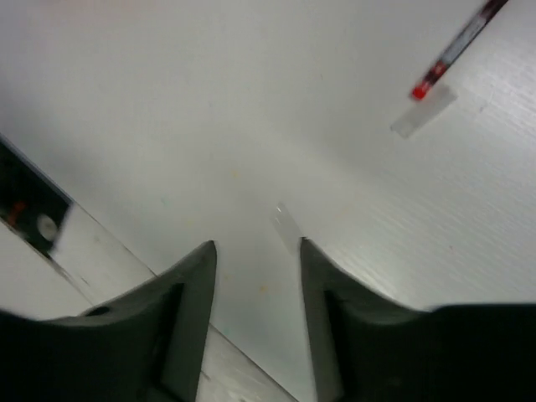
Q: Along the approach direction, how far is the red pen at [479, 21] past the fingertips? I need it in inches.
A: About 5.6in along the axis.
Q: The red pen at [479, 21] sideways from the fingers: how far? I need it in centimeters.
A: Maybe 14.1cm to the right.
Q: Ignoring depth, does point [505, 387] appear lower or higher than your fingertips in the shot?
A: In the shot, point [505, 387] appears lower than the fingertips.
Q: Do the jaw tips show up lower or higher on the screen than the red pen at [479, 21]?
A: The jaw tips are lower in the photo.
